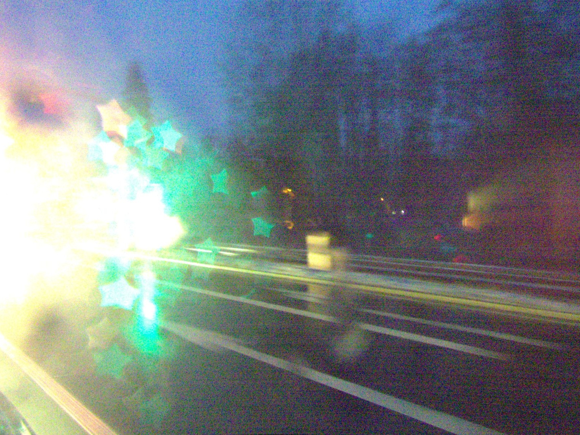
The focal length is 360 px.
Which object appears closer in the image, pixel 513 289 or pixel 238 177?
pixel 513 289

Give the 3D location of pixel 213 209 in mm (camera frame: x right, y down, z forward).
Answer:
(-7317, -737, 34329)

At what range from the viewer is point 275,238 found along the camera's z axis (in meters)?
32.7

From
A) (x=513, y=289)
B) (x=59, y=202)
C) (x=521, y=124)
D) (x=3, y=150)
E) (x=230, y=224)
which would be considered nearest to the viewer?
(x=513, y=289)

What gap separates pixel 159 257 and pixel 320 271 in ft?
22.2

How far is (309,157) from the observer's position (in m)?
28.8

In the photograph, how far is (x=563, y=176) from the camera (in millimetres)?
18974

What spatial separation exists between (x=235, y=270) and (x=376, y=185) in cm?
4402

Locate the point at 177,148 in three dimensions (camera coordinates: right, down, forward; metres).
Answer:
(-22.54, -13.42, 71.96)

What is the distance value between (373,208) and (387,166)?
226 inches

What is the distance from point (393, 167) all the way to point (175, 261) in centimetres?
4651

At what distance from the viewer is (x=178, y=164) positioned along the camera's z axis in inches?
2864

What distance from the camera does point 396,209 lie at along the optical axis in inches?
2106

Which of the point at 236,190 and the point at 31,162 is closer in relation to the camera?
the point at 236,190

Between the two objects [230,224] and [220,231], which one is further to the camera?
[220,231]

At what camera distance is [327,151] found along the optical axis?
4293 cm

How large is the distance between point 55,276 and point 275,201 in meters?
25.0

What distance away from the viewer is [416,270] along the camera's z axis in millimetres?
11473

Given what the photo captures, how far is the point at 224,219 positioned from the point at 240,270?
22.1 m

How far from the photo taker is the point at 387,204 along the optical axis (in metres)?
48.5

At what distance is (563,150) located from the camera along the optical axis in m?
17.6

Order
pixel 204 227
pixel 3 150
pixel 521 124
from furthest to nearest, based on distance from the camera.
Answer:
pixel 3 150 > pixel 204 227 > pixel 521 124

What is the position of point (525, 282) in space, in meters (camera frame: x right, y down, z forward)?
(6.09, 1.64, 9.57)
